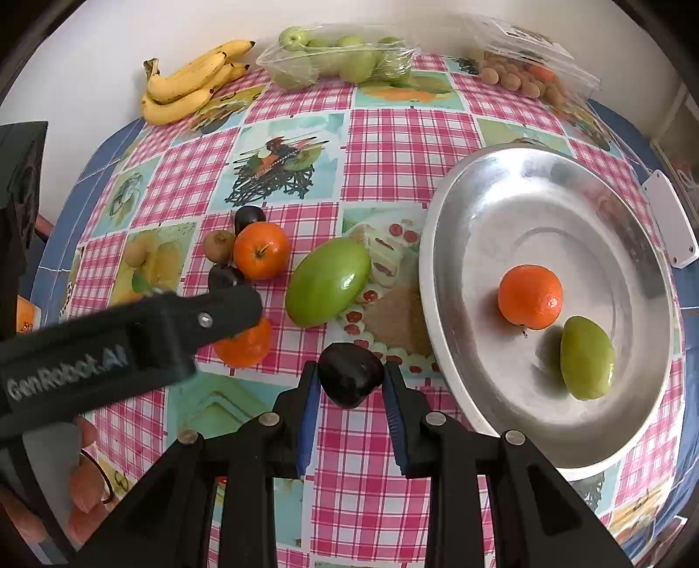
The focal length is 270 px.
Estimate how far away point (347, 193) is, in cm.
19.1
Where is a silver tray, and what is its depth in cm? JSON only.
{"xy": [510, 206], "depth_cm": 16.8}
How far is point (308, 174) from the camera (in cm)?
20.4
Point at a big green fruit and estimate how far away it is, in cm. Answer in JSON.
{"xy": [328, 278], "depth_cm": 13.9}
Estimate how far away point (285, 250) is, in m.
0.163
